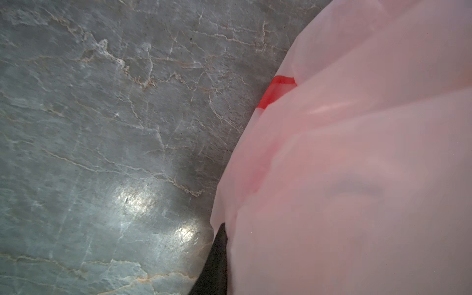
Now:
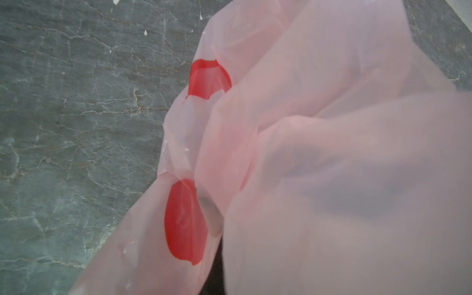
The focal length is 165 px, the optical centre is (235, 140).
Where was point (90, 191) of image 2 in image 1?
[208, 120]
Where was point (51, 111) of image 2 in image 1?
[187, 25]
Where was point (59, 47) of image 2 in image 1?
out of view
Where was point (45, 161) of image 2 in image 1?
[174, 76]
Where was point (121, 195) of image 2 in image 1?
[234, 131]
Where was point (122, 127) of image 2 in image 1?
[247, 60]
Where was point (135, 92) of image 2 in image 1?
[264, 26]
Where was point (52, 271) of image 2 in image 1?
[166, 189]
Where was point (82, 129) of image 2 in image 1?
[211, 53]
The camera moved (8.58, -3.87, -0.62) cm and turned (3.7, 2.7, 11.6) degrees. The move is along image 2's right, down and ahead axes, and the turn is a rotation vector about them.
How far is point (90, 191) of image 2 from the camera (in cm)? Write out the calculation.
Same point in image 1: (208, 120)
Lens distortion: small
Without the rotation = (208, 120) rotated by (-3.7, -2.7, -11.6) degrees = (198, 137)
Disparity in x = 198 - 90 = 108 px
Pixels from centre = 198 - 235 = -37 px
Depth = (focal length · move right - pixels from centre · move ahead) / disparity = (165 · 8.58 - (-37) · (-0.62)) / 108 = (1415.7 - 22.94) / 108 = 1392.76 / 108 = 12.9 cm
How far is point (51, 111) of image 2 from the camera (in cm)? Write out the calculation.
Same point in image 1: (187, 25)
Lens distortion: small, but non-square pixels can throw off triangulation
Depth ≈ 12.4 cm
